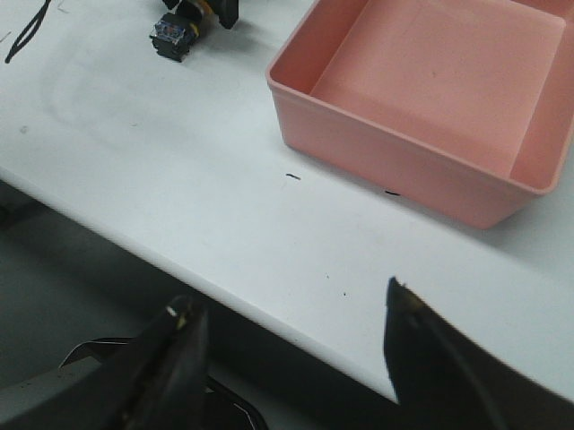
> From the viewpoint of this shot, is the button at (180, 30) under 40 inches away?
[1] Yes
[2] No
[1]
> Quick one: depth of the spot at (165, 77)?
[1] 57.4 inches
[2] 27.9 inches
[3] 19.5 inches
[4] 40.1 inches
[3]
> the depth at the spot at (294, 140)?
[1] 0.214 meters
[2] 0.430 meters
[2]
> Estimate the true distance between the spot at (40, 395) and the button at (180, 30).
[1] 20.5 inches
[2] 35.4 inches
[1]
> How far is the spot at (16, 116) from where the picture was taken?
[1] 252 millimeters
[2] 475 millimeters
[2]
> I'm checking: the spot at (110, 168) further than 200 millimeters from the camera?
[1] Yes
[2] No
[1]
